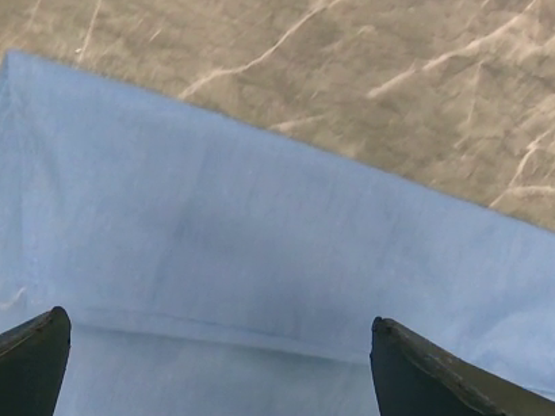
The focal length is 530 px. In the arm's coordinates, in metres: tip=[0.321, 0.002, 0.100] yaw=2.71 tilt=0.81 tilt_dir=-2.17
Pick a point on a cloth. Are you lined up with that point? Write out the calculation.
Cloth: pixel (221, 259)
Where the gripper would land if lowered straight down: (193, 287)
Error right in the picture ~ 0.012 m
Error up in the picture ~ 0.012 m
Picture right, in the arm's axes = (cos(yaw), sin(yaw)) = (cos(2.71), sin(2.71)) = (-0.908, 0.418)
Picture up, in the arm's axes = (-sin(yaw), cos(yaw)) = (-0.418, -0.908)
Move = error right * picture right + error up * picture up = 0.012 * (-0.908, 0.418) + 0.012 * (-0.418, -0.908) = (-0.016, -0.006) m
Target = tip + move = (0.321, 0.002) + (-0.016, -0.006) = (0.305, -0.004) m
Length of the move = sqrt((-0.016)**2 + (-0.006)**2) = 0.017 m
Lined up (within 0.02 m)? 0.017 < 0.02, so yes
